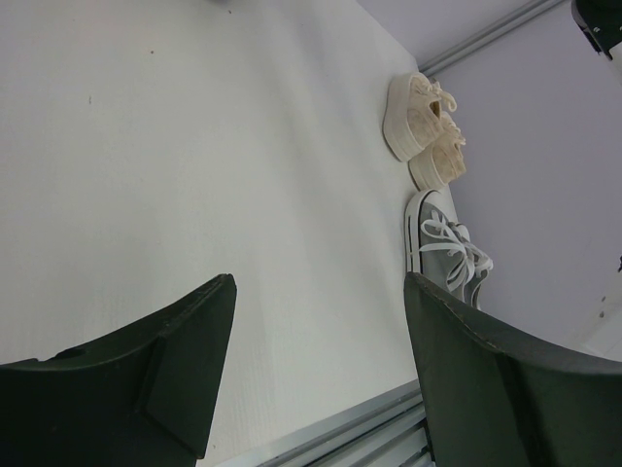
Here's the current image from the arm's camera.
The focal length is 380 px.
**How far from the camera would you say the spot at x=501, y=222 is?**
840 millimetres

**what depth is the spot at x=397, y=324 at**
523 millimetres

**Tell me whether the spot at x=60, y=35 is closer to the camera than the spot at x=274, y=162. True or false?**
True

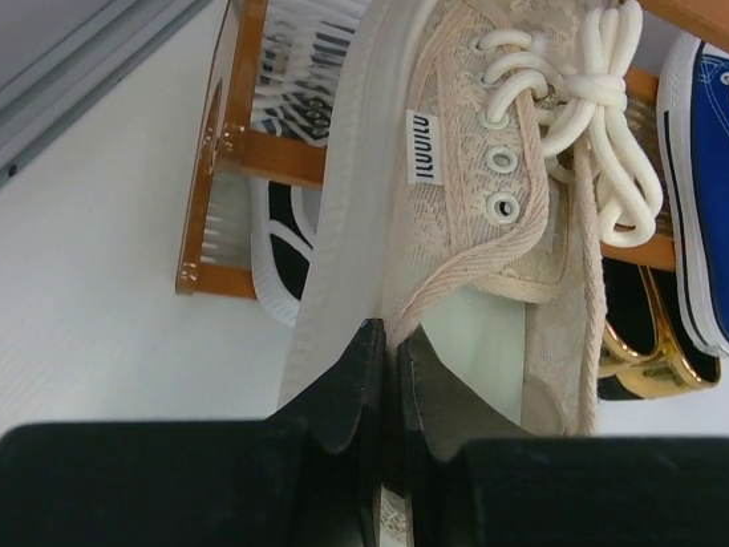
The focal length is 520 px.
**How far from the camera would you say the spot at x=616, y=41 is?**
149 millimetres

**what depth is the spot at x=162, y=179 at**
376 millimetres

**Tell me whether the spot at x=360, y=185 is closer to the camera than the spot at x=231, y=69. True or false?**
True

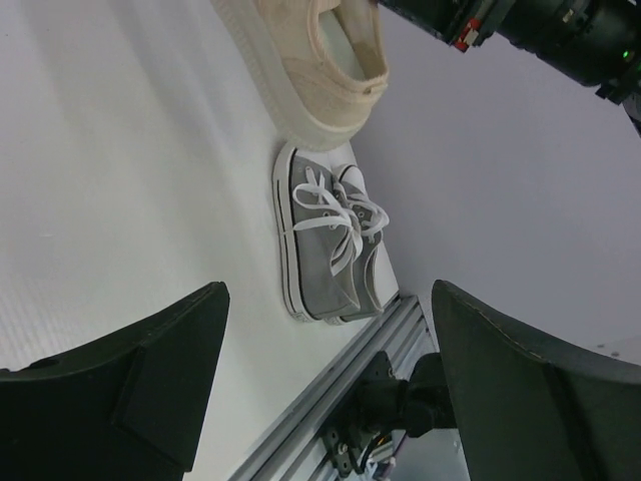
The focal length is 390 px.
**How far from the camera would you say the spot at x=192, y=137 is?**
404 millimetres

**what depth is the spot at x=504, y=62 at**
628 millimetres

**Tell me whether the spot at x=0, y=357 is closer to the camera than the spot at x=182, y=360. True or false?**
False

